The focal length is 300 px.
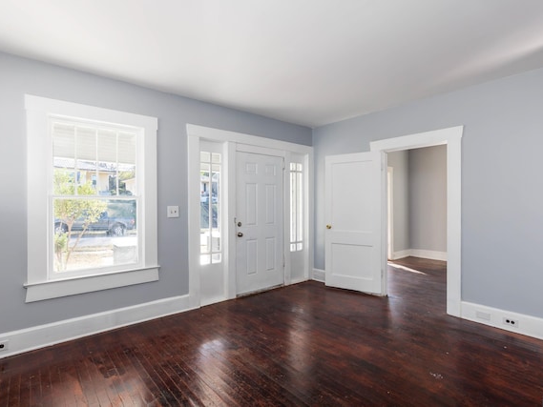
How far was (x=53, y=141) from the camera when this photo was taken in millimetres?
2935

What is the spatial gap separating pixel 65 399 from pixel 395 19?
358 cm

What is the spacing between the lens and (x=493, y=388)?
219 cm

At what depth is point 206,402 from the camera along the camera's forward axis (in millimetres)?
2032

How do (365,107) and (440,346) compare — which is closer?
(440,346)

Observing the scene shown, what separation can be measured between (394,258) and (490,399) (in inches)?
203

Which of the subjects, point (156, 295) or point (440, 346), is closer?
point (440, 346)

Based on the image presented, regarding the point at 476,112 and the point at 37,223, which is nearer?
the point at 37,223

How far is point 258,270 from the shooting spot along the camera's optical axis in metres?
4.56

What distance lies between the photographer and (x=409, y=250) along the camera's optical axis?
7.45 metres

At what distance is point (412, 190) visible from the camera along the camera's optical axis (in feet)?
24.5

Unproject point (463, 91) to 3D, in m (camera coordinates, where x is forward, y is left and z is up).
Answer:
(3.57, -2.23, 1.31)

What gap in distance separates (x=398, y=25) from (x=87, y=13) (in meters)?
2.27

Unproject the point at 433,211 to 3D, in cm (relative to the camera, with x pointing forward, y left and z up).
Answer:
(711, -378, -18)

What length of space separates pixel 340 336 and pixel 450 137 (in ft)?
8.70

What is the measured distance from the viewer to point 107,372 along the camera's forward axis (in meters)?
2.39

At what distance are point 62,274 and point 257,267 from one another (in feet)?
8.10

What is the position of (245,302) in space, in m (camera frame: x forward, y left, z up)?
(4.07, 0.35, -1.35)

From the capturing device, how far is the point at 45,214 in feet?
9.24

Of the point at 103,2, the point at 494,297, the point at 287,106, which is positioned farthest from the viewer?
the point at 287,106

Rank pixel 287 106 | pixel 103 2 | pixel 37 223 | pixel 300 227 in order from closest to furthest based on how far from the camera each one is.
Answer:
1. pixel 103 2
2. pixel 37 223
3. pixel 287 106
4. pixel 300 227

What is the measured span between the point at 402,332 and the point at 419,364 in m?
0.65

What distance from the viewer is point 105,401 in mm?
2028
